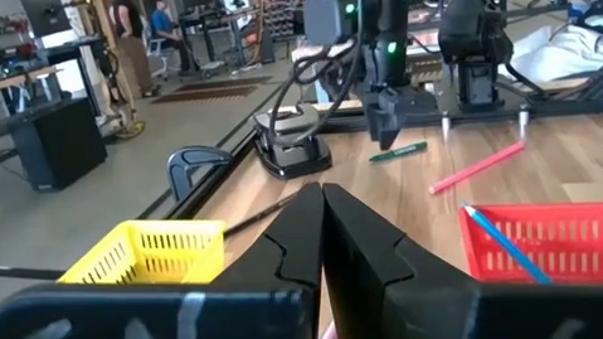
To center the blue pencil on the tool axis, the gripper moves 12.9 centimeters to the right and 10.6 centimeters down.
